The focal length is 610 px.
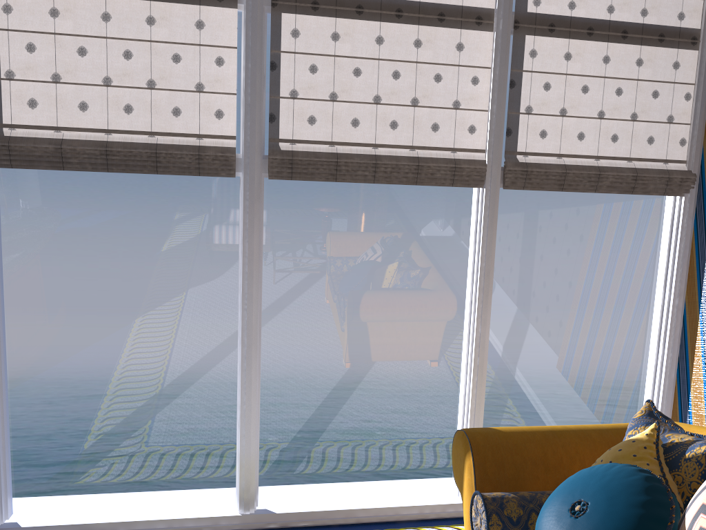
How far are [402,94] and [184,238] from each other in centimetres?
2201

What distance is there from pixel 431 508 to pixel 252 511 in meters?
1.18

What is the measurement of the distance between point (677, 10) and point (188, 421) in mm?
23076

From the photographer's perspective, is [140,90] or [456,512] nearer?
[140,90]

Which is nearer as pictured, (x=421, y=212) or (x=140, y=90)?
(x=140, y=90)

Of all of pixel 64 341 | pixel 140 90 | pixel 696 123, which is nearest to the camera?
pixel 140 90

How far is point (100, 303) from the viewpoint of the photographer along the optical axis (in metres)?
22.8

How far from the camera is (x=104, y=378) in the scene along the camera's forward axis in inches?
894

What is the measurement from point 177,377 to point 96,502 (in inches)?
738

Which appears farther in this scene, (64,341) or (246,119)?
(64,341)

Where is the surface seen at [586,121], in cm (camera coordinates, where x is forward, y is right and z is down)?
(396, 142, -97)

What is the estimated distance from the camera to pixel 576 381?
26902mm

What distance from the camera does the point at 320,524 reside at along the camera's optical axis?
13.0ft

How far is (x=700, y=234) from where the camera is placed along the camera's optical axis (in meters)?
4.11

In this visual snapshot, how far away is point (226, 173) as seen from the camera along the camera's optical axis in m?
3.60

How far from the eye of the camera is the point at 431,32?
3704 millimetres

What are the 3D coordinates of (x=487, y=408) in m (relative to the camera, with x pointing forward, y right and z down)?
(26.66, 5.30, 5.98)

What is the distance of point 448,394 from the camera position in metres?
26.6

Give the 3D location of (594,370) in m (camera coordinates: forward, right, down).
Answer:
(26.96, 10.07, 4.38)

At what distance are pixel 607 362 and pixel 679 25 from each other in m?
25.2

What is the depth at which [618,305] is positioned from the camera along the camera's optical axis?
2709cm

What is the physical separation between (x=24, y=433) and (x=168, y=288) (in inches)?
278

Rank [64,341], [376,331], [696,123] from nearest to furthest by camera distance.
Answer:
1. [696,123]
2. [64,341]
3. [376,331]
